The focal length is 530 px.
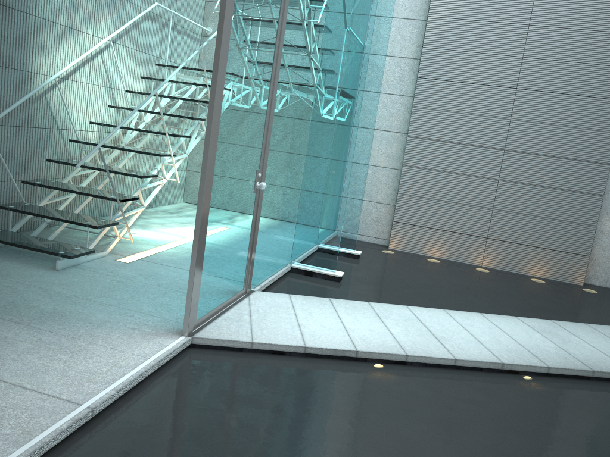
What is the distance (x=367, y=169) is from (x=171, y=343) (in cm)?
299

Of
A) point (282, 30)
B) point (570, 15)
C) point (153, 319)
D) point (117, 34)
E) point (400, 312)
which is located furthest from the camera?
point (570, 15)

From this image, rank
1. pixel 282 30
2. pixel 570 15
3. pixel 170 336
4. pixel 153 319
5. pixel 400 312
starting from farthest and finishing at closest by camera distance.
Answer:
pixel 570 15 → pixel 400 312 → pixel 282 30 → pixel 153 319 → pixel 170 336

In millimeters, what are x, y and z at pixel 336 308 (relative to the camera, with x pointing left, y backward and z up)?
(-197, -3332, -621)

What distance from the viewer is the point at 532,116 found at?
209 inches

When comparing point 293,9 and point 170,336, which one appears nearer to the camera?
point 170,336

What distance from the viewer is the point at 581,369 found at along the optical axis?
290cm

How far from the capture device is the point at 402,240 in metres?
5.76

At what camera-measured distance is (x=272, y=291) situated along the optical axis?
370cm

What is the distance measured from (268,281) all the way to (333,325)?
0.82 m

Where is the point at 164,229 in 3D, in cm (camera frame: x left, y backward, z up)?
(131, -489, -18)

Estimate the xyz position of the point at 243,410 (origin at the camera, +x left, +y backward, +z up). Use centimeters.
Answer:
(24, -210, -80)

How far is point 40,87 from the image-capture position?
3869 mm

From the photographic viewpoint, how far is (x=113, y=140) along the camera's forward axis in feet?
16.4

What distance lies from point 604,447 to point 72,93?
14.1ft

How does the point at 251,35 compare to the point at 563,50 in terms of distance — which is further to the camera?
the point at 563,50

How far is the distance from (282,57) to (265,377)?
1893mm

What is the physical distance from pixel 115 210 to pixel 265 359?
321cm

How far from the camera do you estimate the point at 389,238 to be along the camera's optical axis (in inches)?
230

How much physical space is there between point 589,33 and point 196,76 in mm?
4039

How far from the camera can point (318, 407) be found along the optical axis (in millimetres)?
2205

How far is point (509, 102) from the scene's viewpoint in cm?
535

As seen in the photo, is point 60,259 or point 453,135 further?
point 453,135
